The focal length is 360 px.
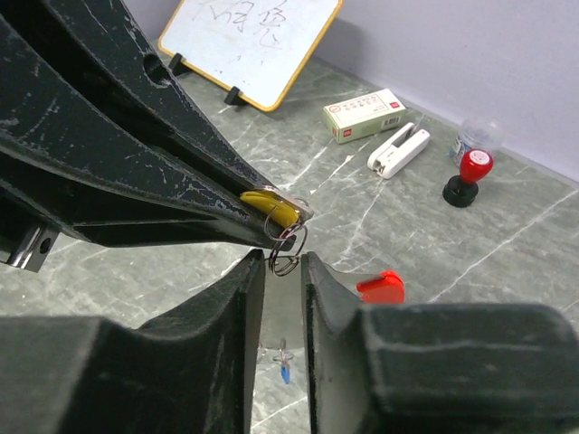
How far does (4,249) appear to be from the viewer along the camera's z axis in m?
0.12

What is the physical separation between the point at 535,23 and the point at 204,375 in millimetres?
545

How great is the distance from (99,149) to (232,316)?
0.05 meters

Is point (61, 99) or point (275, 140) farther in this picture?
point (275, 140)

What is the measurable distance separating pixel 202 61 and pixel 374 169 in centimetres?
35.5

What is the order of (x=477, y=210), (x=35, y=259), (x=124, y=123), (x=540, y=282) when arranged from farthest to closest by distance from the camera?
(x=477, y=210), (x=540, y=282), (x=35, y=259), (x=124, y=123)

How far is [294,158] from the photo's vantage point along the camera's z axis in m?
0.53

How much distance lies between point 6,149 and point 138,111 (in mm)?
34

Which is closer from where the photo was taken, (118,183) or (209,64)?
(118,183)

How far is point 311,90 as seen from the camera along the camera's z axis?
62.0 cm

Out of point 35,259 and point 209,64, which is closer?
point 35,259

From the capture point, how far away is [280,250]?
14.5 cm

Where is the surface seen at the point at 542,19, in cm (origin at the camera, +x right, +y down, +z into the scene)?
(29.5, -23.4, 42.2)

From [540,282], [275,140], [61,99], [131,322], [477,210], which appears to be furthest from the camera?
[275,140]

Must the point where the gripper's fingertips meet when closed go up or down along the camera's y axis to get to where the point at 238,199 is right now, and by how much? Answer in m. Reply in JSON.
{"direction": "up", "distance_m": 0.022}

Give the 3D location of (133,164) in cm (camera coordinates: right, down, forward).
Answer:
(-4.4, -1.4, 9.5)

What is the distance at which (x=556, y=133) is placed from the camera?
1.626 feet

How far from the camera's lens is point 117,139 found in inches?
3.59

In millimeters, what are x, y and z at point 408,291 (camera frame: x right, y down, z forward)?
(127, 88, 403)

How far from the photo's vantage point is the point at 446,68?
0.55 meters

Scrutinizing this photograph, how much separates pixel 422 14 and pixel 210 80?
1.197 feet

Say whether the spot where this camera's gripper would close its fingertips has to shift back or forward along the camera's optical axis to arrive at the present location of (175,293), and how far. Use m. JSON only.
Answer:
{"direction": "forward", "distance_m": 0.253}

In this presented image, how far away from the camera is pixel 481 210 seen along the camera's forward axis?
47.0cm

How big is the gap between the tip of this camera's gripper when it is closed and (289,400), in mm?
249

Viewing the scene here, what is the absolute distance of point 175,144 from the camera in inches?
4.21

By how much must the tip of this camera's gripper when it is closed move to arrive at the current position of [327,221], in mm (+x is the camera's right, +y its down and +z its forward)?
(43, -8, 310)

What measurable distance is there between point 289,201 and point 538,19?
1.547ft
